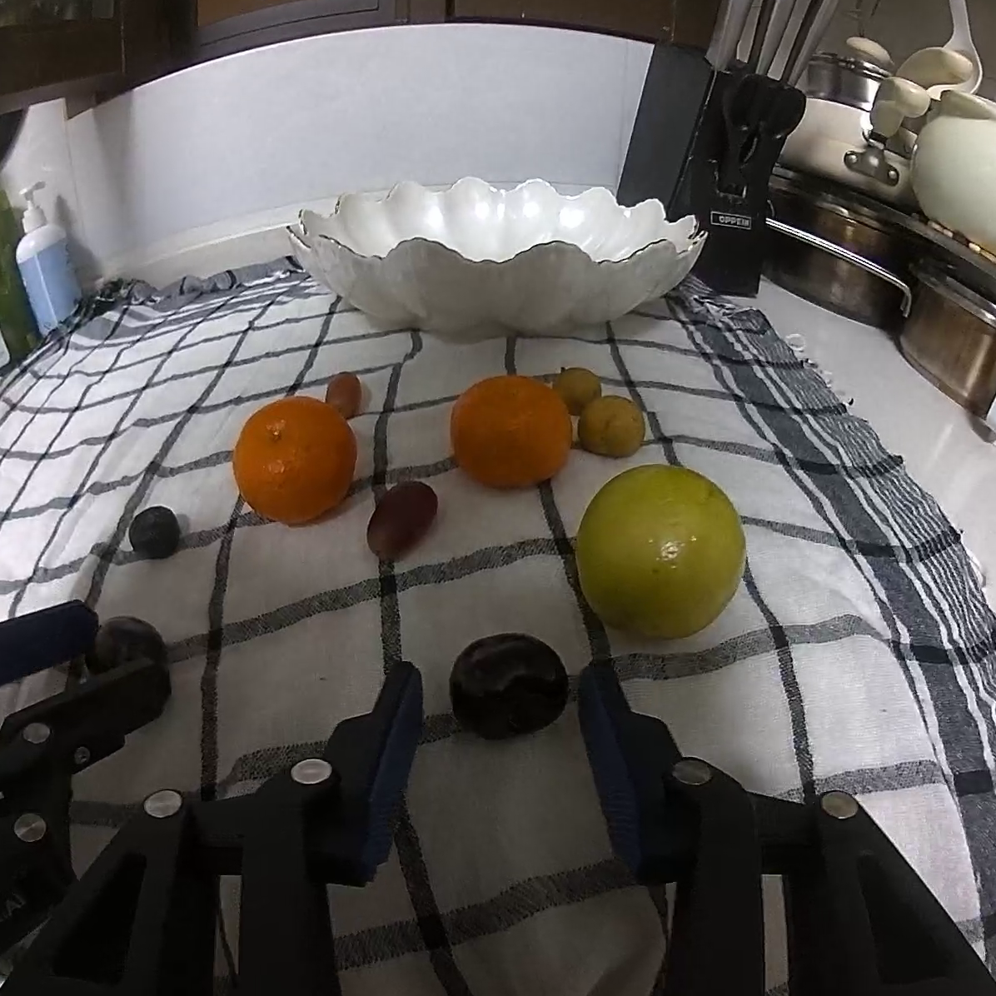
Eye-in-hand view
Q: Give the 3D coordinates of the reddish grape relative to the camera origin, in m, with the axis convention x right, y down, z forward.
A: (-0.033, -0.007, 0.169)
Q: In the camera's frame, with x right, y down, z forward, what is the (x, y, z) position of the green citrus in m?
A: (0.039, 0.003, 0.123)
